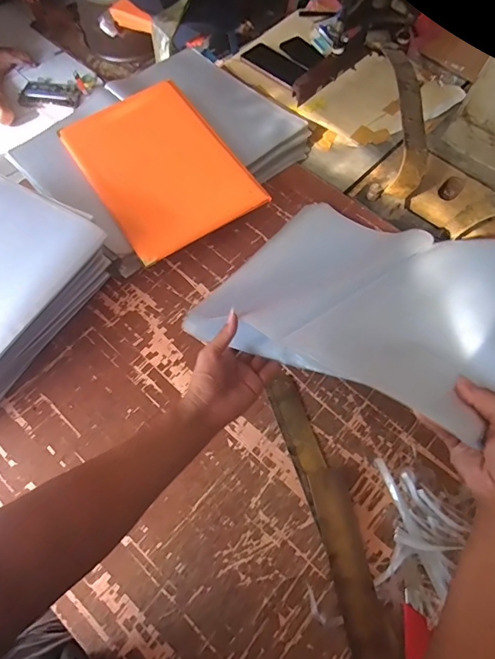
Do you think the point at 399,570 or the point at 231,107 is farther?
the point at 231,107

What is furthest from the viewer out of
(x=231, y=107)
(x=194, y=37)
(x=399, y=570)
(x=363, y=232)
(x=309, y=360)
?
(x=194, y=37)

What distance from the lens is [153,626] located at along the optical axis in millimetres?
524

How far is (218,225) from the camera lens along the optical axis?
0.710 m

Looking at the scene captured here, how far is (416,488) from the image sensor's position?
22.37 inches

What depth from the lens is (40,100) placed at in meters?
2.270

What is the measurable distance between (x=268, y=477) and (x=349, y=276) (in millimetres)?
301

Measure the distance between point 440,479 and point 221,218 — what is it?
51.6 cm

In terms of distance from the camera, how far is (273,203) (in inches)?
31.58

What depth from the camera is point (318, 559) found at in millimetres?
552

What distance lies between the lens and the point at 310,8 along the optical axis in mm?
1105

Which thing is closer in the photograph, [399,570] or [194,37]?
[399,570]

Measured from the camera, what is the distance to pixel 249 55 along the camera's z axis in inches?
39.50

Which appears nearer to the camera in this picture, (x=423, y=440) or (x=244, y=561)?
(x=244, y=561)

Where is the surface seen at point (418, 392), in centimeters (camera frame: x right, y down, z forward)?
(18.0, 6.6, 44.5)

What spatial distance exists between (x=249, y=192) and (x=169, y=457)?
468mm

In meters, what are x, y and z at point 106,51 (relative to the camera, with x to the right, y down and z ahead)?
(-0.779, -1.538, 2.337)

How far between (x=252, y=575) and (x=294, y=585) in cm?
5.4

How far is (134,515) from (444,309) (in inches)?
16.57

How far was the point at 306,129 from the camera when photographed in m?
0.851

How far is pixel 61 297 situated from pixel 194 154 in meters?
0.352

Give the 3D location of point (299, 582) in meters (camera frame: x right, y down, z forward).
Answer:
(0.066, 0.323, 0.541)

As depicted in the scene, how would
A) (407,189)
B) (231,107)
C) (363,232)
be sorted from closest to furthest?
(363,232), (407,189), (231,107)
